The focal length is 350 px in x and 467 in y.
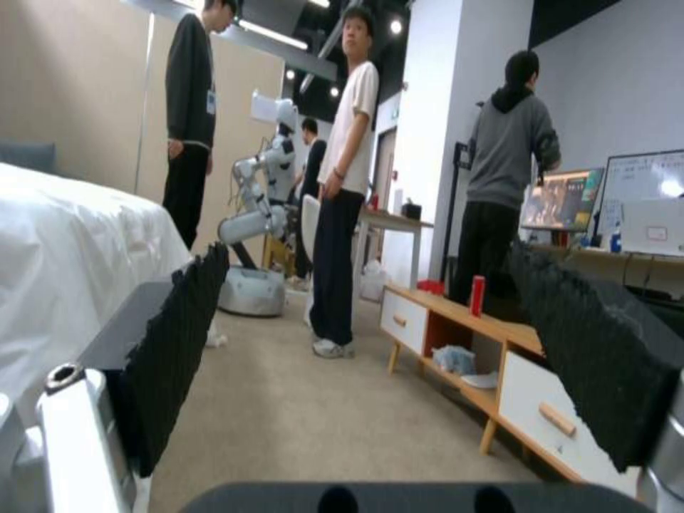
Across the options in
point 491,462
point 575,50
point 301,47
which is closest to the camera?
point 491,462

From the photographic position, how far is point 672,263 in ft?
5.88

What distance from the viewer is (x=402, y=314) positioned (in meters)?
1.88

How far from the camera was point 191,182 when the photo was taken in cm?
209.7

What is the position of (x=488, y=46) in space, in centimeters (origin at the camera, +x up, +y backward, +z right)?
(178.0, -394.9, 166.6)

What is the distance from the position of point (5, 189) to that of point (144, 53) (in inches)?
135.00

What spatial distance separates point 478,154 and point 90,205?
215.0 cm

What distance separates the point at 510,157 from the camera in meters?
2.14

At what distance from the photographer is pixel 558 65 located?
15.207 feet

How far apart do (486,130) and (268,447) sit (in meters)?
1.98

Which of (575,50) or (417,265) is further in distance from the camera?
(575,50)

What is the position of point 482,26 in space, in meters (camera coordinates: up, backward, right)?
(1.940, -3.913, 1.577)

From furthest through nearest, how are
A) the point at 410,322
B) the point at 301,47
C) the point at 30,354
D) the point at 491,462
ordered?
the point at 301,47 > the point at 410,322 > the point at 491,462 > the point at 30,354

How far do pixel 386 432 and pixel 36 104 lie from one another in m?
3.61

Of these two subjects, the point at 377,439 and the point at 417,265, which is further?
the point at 417,265

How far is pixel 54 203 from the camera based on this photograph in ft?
1.94

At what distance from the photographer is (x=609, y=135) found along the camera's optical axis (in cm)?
389.3

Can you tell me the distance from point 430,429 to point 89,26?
3.79 meters

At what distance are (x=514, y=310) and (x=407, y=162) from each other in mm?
3103

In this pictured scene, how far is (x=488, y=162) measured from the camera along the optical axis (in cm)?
221.5

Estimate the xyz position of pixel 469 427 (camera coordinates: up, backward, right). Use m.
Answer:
(-0.588, -1.548, 0.568)

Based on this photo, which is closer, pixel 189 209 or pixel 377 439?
pixel 377 439

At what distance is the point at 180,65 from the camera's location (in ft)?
6.47
